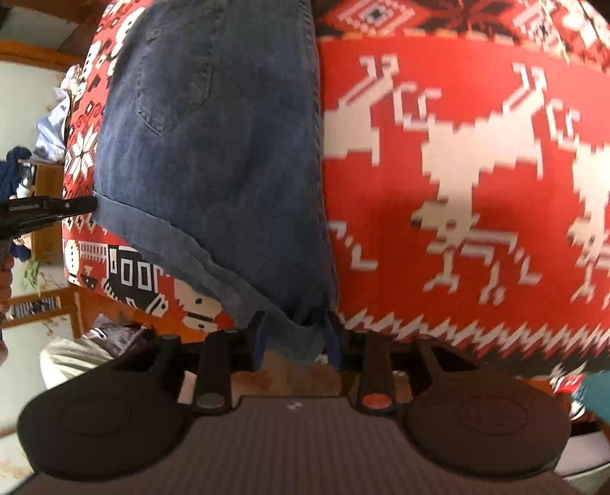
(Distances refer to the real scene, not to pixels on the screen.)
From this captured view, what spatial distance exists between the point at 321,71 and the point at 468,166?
0.416ft

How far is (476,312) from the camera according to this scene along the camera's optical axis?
0.156 m

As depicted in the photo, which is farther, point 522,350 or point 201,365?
point 522,350

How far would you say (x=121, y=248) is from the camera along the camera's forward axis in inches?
11.37

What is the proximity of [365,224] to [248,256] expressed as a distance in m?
0.086

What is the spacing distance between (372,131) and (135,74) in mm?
258

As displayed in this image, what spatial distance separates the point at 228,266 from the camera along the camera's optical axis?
0.695 ft

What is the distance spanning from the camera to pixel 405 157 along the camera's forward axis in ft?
0.551

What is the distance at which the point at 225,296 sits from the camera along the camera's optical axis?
215 mm

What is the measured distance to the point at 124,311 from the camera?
1.150 m

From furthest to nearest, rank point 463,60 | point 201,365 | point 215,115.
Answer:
1. point 215,115
2. point 463,60
3. point 201,365

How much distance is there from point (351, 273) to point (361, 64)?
15.2 cm

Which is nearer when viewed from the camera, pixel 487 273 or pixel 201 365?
pixel 201 365

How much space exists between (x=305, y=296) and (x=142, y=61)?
0.959ft

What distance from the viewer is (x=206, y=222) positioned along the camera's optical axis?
0.215 meters

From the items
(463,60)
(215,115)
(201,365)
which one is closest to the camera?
(201,365)

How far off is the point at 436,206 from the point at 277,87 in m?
0.137

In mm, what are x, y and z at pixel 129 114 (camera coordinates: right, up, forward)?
(-176, 144, 237)

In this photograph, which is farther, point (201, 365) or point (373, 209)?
point (373, 209)

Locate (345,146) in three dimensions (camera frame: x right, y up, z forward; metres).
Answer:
(0.034, 0.071, 0.183)

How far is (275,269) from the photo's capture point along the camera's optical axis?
0.199 meters

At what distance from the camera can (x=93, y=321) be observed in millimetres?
1332

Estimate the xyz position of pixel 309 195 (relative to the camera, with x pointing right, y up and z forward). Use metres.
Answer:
(0.009, 0.036, 0.184)
